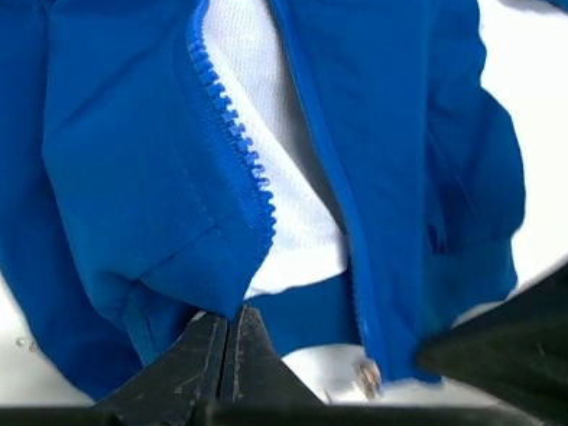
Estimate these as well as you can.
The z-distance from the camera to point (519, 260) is 416 millimeters.
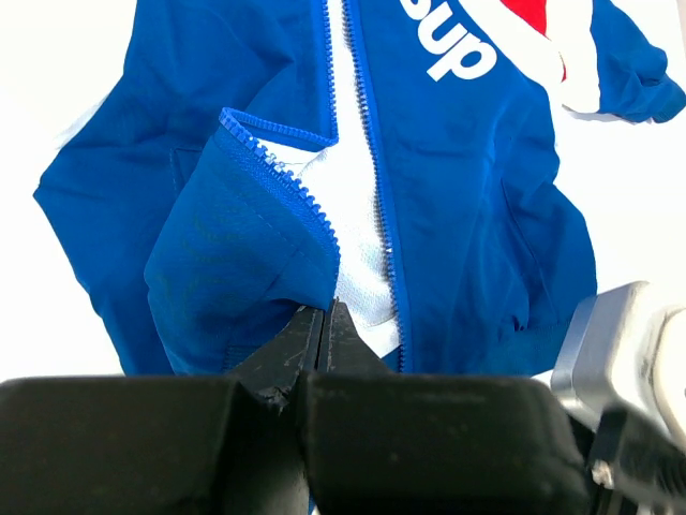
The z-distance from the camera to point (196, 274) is 139 millimeters.
